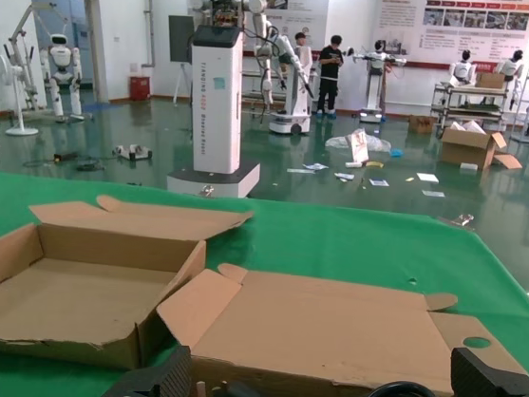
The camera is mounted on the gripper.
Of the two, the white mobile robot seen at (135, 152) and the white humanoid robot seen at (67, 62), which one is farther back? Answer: the white humanoid robot
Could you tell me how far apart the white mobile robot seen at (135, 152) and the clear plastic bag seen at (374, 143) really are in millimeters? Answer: ~2926 mm
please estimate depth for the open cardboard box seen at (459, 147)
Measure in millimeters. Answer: ~4650 mm
